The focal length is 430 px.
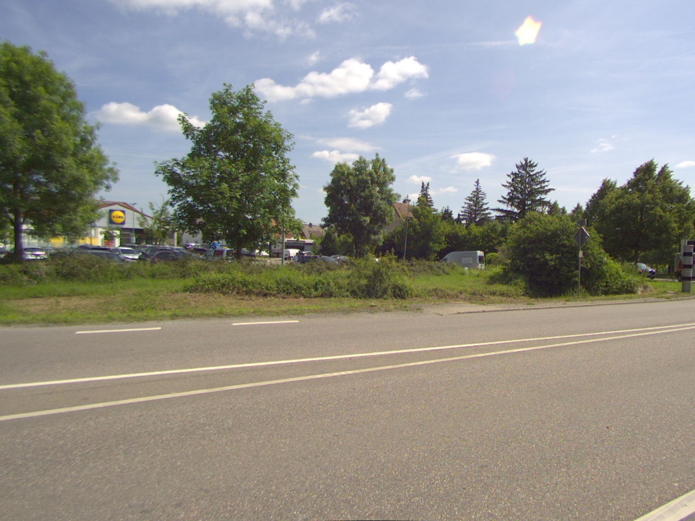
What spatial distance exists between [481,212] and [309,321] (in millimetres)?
67836

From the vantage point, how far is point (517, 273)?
78.2 feet

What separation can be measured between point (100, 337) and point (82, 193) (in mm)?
9590

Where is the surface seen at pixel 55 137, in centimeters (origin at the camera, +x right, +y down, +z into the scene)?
(-909, -370, 1405)

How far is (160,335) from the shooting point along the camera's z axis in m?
8.24

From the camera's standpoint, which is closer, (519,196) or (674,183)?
(674,183)

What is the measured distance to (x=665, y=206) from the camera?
33.7m

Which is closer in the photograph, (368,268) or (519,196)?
(368,268)

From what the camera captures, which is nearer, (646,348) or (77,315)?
(646,348)

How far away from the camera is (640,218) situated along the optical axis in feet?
110

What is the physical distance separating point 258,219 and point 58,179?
26.8 ft

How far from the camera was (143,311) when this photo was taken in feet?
35.7

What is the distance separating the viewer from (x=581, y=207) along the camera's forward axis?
42.8m

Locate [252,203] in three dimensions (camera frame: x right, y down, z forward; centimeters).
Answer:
(-456, -265, 2114)

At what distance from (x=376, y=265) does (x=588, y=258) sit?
12776 millimetres

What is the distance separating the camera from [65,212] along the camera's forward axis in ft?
53.9

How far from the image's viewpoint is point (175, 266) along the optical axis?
730 inches

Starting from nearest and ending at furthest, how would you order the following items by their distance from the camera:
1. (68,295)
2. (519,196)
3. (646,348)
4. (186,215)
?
(646,348)
(68,295)
(186,215)
(519,196)

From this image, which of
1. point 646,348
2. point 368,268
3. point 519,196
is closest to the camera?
point 646,348

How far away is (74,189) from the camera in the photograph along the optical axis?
15613mm

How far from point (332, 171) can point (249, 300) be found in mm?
17669

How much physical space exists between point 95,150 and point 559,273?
2207 centimetres

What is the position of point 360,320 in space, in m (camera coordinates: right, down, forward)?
(0.31, 1.37, 10.22)
